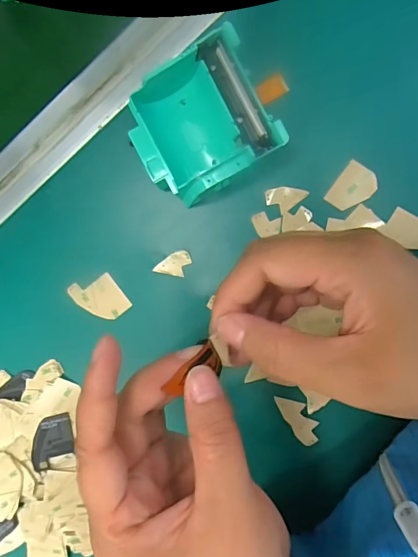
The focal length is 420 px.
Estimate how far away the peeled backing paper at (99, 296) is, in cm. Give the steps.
Endpoints: (67, 290), (132, 305)
True span ≈ 4.6 cm
Apparent span = sqrt((132 - 67)^2 + (305 - 290)^2) = 67 px
Depth = focal length * true span / apparent span = 420 * 4.6 / 67 = 28.8 cm
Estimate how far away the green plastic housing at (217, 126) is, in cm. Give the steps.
Endpoints: (141, 161), (254, 89)
True span ≈ 8.2 cm
Apparent span = sqrt((254 - 141)^2 + (161 - 89)^2) = 134 px
Depth = focal length * true span / apparent span = 420 * 8.2 / 134 = 25.7 cm
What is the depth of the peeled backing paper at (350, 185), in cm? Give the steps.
Endpoints: (368, 168), (338, 209)
True span ≈ 3.2 cm
Apparent span = sqrt((368 - 338)^2 + (209 - 168)^2) = 51 px
Depth = focal length * true span / apparent span = 420 * 3.2 / 51 = 26.4 cm
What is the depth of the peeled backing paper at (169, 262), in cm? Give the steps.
Endpoints: (152, 270), (190, 257)
True span ≈ 2.7 cm
Apparent span = sqrt((190 - 152)^2 + (270 - 257)^2) = 40 px
Depth = focal length * true span / apparent span = 420 * 2.7 / 40 = 28.4 cm
